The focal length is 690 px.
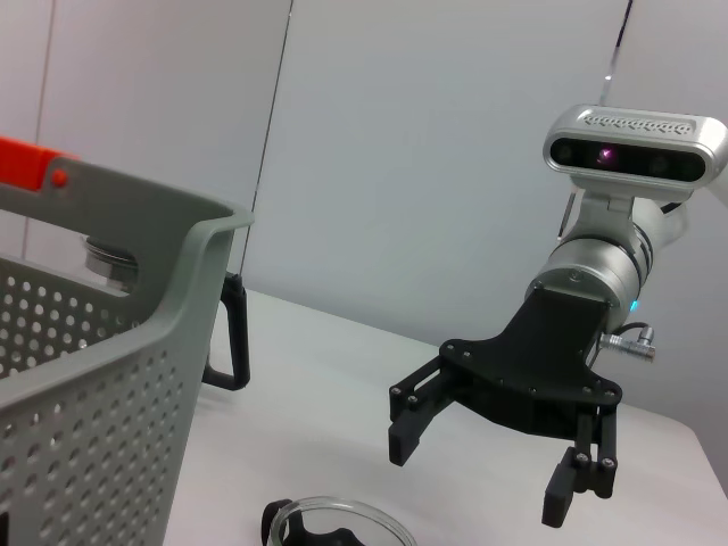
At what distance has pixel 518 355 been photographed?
391 millimetres

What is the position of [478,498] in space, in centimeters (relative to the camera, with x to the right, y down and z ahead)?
(8.9, 16.3, 51.1)

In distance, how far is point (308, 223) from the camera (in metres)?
0.91

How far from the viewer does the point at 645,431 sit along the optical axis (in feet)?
2.43

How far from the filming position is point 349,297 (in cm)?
92.0

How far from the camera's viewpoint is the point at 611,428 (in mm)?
351

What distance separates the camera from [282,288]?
936mm

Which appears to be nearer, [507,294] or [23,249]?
[23,249]

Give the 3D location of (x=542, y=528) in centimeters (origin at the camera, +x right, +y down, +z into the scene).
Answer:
(13.0, 17.7, 49.1)

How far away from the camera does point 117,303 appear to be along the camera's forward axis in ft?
1.20

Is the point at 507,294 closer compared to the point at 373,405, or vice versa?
the point at 373,405

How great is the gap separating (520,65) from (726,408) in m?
0.48

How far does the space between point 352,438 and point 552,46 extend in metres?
0.53

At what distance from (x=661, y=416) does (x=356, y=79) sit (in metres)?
0.54

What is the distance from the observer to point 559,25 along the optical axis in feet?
2.67

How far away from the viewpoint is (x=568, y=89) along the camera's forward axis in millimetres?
823

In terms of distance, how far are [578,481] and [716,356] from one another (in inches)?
23.33

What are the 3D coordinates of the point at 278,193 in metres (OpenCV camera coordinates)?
(-0.103, -0.110, 0.914)

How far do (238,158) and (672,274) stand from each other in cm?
53.8

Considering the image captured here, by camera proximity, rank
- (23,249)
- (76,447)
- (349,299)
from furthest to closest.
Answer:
(349,299) > (23,249) > (76,447)

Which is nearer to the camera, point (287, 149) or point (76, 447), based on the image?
point (76, 447)

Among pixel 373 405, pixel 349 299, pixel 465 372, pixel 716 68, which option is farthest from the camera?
pixel 349 299

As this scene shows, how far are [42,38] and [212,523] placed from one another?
36.2cm
